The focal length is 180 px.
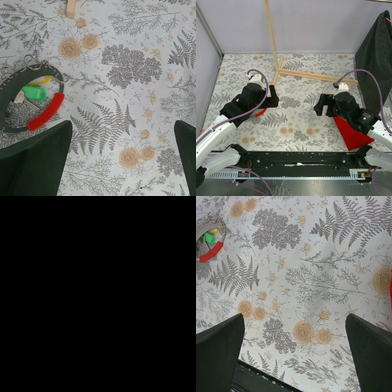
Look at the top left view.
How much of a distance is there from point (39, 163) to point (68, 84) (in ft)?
0.806

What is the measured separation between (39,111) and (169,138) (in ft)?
0.854

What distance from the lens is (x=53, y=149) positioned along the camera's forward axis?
114 mm

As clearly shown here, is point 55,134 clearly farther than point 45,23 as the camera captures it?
No

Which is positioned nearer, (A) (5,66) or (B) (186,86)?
(A) (5,66)

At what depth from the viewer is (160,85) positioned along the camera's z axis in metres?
0.357

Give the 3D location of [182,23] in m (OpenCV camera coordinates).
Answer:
(0.191, -0.170, 0.374)

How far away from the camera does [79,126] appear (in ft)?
1.091

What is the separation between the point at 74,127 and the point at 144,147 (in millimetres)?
143

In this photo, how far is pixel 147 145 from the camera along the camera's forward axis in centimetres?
34.5

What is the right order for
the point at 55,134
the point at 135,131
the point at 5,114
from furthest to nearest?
the point at 135,131
the point at 5,114
the point at 55,134

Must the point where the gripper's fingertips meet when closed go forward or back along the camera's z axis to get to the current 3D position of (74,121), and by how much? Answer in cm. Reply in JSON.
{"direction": "forward", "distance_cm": 18.5}

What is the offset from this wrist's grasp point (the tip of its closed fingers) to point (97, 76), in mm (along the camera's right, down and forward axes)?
(-23, -61, 195)

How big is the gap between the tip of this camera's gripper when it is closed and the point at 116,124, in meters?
0.196

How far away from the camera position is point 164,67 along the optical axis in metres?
0.361

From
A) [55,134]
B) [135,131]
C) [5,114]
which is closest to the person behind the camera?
[55,134]

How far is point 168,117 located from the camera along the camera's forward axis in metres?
0.354

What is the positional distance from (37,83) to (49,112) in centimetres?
5.7

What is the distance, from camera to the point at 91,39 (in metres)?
0.346

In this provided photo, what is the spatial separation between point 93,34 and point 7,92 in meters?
0.184

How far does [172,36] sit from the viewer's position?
1.208 ft

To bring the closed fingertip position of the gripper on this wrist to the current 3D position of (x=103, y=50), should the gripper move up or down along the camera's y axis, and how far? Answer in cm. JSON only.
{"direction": "up", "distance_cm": 11.3}

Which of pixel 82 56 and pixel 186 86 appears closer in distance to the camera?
pixel 82 56

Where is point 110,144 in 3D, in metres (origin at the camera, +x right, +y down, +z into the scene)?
(0.024, 0.090, 0.336)

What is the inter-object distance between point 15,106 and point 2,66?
0.070 m

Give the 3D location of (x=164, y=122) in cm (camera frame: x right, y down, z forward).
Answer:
(13.9, 5.1, 35.3)

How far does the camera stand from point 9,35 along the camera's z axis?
0.330 m
